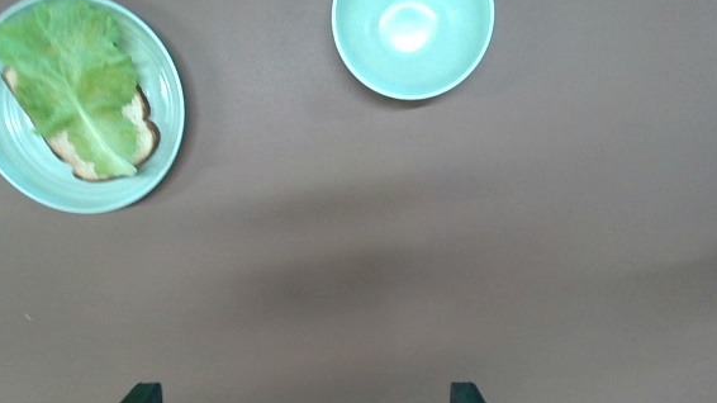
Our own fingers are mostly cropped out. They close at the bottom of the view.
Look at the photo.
<question>Forward gap along the gripper's pointing direction between gripper tips and the green bowl at (411,15)?
[A] 3 inches
[B] 23 inches
[C] 6 inches
[D] 12 inches</question>
<answer>D</answer>
<question>How far must I push the gripper forward so the fingertips line up with the green plate at (157,151)?
[A] 8 inches
[B] 13 inches</question>
<answer>B</answer>
<question>gripper has to go right for the green plate at (157,151)?
[A] No
[B] Yes</question>
<answer>A</answer>
<question>how to center the jaws on the green bowl at (411,15)? left or right, up or down, how much
[A] right 3 inches, down 8 inches
[B] right 3 inches, up 8 inches
[C] left 3 inches, down 8 inches
[D] left 3 inches, up 8 inches</question>
<answer>B</answer>
